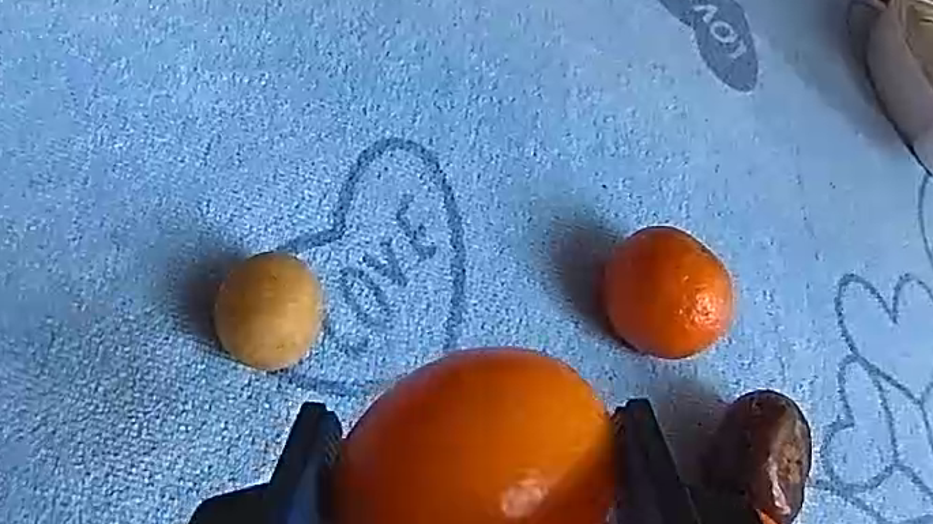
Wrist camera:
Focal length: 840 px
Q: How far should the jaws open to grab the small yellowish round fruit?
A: 24 mm
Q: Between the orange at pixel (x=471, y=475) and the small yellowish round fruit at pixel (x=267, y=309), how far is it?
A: 93 mm
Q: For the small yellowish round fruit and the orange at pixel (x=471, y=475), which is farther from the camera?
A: the small yellowish round fruit
